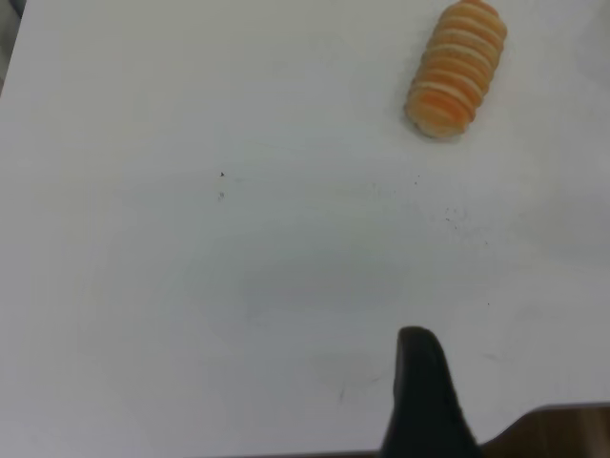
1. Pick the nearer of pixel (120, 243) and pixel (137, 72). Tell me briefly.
Going with pixel (120, 243).
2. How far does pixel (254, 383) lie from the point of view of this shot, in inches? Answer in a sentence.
Pixel (254, 383) sits about 16.6 inches away.
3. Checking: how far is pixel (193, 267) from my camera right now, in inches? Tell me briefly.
Looks like 18.2 inches.
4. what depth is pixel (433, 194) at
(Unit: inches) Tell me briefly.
Somewhere near 19.2 inches.
